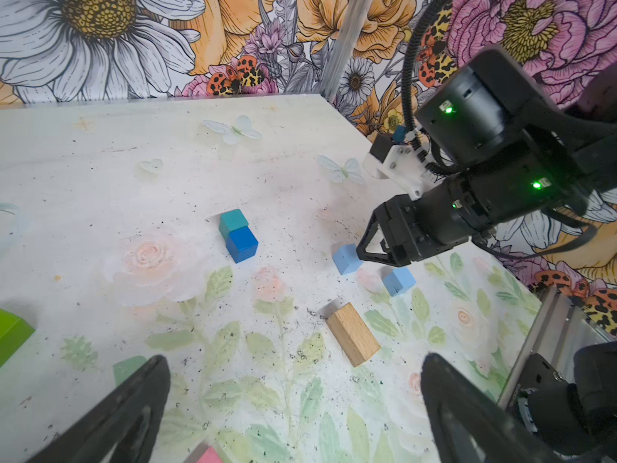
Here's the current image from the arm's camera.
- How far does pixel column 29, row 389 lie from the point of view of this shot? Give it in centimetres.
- 21.5 centimetres
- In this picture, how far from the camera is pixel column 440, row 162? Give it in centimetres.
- 27.2 centimetres
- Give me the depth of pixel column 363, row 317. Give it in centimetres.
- 36.9 centimetres
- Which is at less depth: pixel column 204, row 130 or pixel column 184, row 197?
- pixel column 184, row 197
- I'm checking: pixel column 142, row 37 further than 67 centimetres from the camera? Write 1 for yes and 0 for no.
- 0
